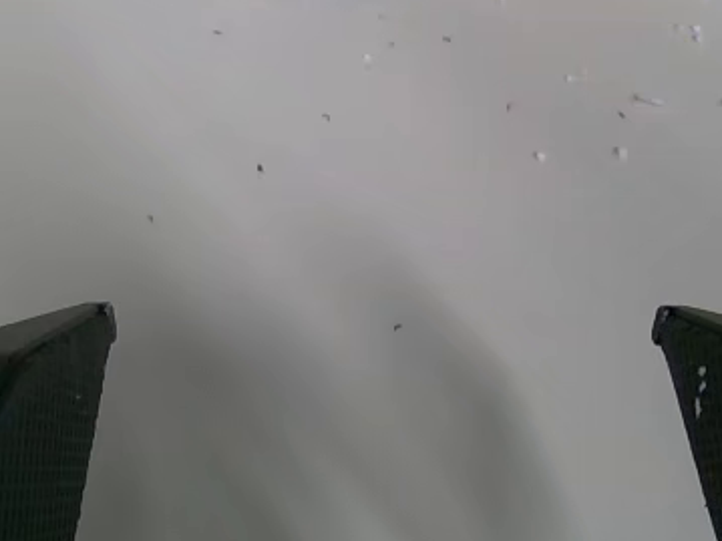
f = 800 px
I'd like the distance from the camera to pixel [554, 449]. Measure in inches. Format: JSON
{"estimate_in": 5.8}
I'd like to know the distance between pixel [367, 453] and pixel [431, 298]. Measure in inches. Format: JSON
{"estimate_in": 1.4}
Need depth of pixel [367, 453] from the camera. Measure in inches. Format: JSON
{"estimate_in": 5.5}
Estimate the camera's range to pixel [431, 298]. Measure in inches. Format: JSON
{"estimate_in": 6.3}
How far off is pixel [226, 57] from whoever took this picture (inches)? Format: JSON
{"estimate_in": 7.0}
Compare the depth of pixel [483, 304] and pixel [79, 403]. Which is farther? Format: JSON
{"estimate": "pixel [483, 304]"}
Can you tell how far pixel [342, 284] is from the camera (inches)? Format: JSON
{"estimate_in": 6.1}
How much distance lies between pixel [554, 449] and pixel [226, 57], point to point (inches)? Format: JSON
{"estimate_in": 4.2}
